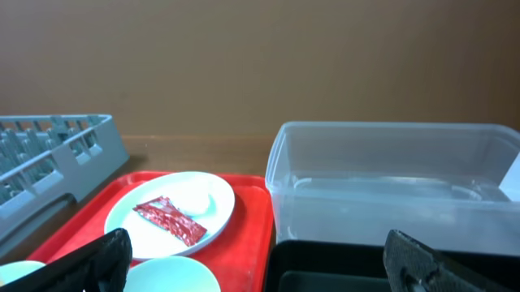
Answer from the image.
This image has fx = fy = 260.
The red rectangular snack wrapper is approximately 1.3 in in width.
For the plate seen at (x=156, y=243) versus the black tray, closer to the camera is the black tray.
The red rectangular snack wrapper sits 15.3 in from the camera.
